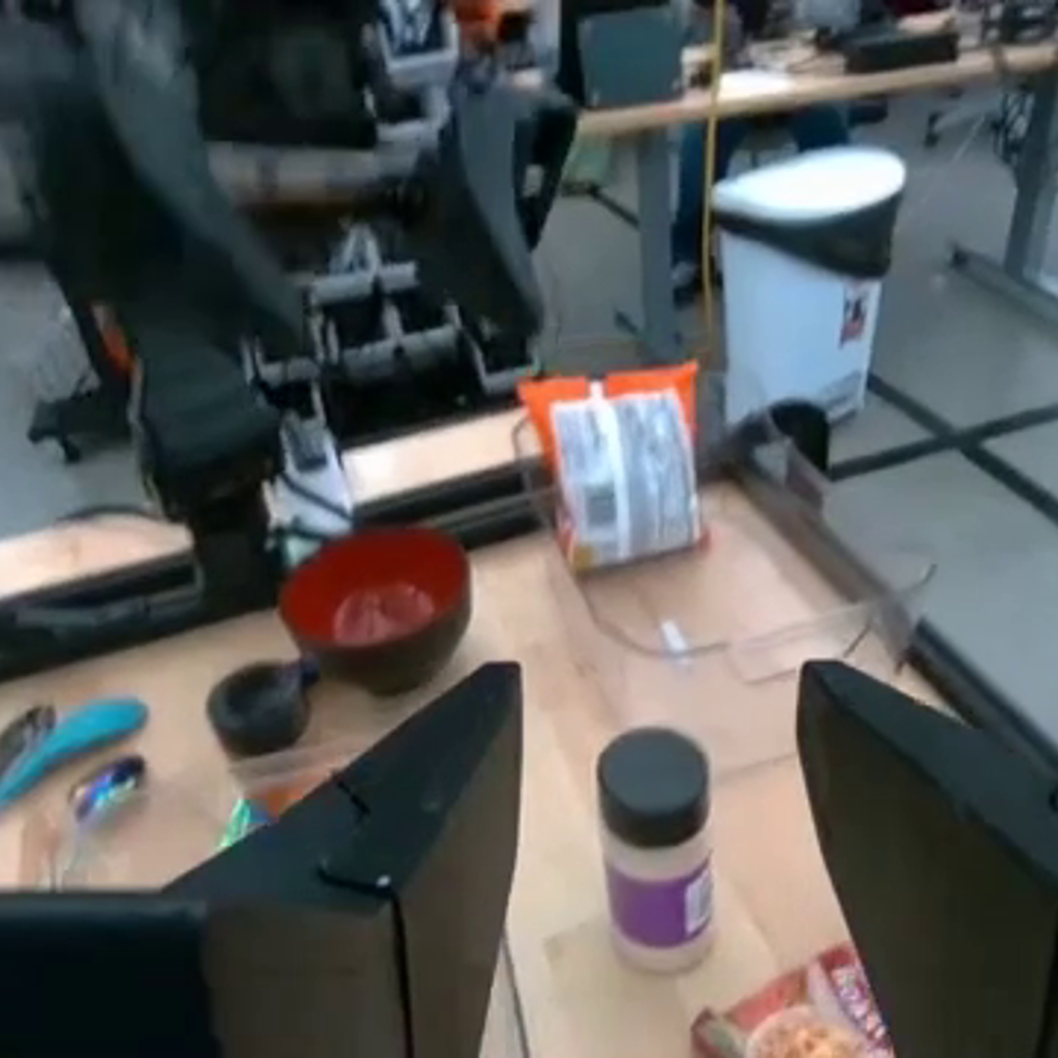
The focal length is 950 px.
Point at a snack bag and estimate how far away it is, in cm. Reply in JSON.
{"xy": [615, 424], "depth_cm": 60.0}
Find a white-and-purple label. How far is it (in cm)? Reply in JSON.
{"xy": [662, 909], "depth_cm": 38.9}
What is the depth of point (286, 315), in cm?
21.8
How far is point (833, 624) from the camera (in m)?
0.449
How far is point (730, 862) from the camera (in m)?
0.460
